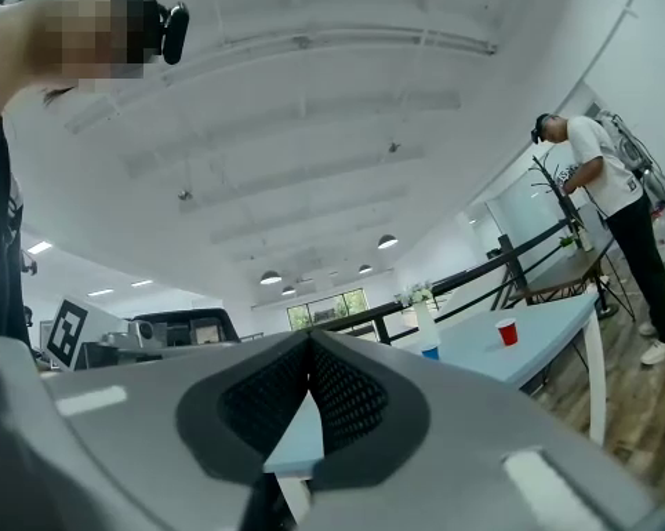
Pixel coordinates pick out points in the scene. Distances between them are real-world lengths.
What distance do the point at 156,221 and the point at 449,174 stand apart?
596.8 centimetres

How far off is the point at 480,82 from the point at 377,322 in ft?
12.805

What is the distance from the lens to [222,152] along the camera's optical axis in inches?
100.47

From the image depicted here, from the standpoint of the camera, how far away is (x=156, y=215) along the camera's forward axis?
10.053 feet

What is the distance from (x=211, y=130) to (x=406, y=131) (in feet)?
10.872

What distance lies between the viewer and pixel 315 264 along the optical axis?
25.408 feet

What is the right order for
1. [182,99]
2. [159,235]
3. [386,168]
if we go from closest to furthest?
1. [182,99]
2. [159,235]
3. [386,168]

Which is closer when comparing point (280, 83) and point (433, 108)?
point (280, 83)

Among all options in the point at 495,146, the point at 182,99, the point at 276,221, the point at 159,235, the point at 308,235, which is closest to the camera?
the point at 182,99

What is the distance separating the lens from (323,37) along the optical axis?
140.7 cm

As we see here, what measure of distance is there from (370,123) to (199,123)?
259.9cm

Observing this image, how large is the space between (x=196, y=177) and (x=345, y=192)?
3.195 m

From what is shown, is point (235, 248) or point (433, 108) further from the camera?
point (235, 248)

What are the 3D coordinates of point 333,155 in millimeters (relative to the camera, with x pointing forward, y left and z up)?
(3438, -40, 1978)

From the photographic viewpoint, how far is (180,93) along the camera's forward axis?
4.824 feet

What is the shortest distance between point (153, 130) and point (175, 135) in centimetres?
30.4

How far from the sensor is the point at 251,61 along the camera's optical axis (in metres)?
1.392

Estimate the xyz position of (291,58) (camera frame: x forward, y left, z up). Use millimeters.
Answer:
(1597, 401, 2251)

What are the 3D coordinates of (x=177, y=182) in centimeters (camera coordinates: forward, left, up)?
(277.0, 260.2, 132.0)

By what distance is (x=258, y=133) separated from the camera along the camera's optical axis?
2434mm

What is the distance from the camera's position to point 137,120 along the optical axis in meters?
1.489

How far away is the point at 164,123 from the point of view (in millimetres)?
1722

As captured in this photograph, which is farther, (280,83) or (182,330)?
(280,83)
